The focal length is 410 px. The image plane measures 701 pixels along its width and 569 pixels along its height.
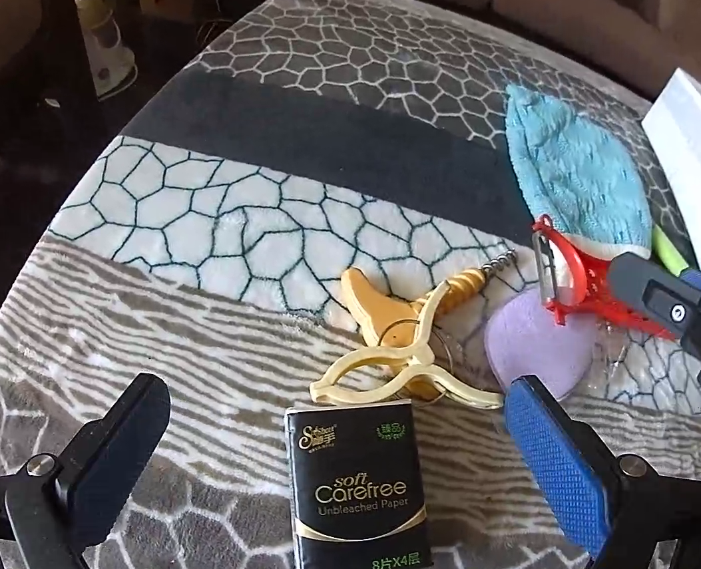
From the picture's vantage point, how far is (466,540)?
0.162 meters

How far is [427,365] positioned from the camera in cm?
17.7

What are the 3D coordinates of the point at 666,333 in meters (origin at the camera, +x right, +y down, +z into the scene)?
(0.224, 0.038, 0.228)

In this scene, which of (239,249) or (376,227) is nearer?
(239,249)

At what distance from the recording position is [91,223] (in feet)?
0.678

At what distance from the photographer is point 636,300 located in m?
0.128

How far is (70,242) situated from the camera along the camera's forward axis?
19.8 cm

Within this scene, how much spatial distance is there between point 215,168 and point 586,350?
9.82 inches

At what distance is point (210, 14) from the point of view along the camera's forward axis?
3.140 feet

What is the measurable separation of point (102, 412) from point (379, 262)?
0.166m

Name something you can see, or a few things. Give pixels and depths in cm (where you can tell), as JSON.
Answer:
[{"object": "cream clothes peg", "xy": [393, 372]}, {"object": "patterned blanket", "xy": [220, 205], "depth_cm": 22.9}, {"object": "corkscrew", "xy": [463, 285], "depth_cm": 21.8}, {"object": "black Carefree tissue pack", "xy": [358, 495], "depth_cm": 14.2}]

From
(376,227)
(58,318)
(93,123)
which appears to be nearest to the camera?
(58,318)

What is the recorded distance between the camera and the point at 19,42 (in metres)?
0.423

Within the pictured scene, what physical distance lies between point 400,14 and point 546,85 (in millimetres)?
192

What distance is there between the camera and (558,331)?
0.204 metres

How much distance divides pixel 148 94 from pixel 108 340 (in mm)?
923

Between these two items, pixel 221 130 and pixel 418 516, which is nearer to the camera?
pixel 418 516

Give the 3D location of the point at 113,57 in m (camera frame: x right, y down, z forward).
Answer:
(-0.613, -0.582, 0.815)
